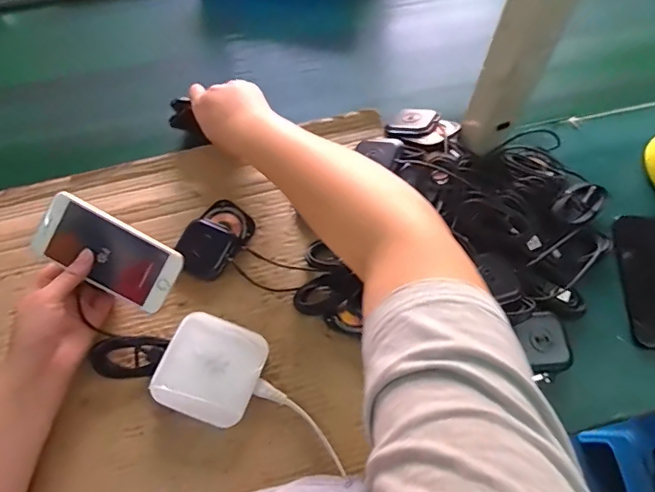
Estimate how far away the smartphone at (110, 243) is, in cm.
45.3
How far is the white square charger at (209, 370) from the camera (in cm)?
44.7
